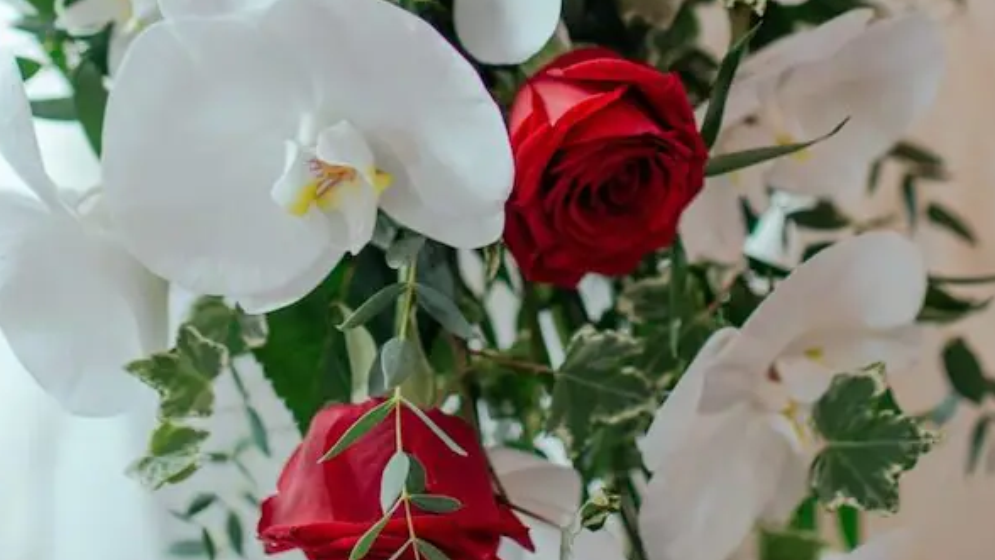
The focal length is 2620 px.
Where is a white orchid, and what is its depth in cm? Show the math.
Position in the image: (295, 136)
Edges: (104, 132), (505, 136)
Span in pixels = √((505 − 104)² + (136 − 132)²) = 401 px
True span ≈ 9.2 cm
Distance = focal length × true span ÷ span in pixels = 2620 × 9.2 ÷ 401 = 60.1 cm
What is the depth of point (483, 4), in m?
0.619
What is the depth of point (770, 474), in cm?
66.3
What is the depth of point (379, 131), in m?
0.604
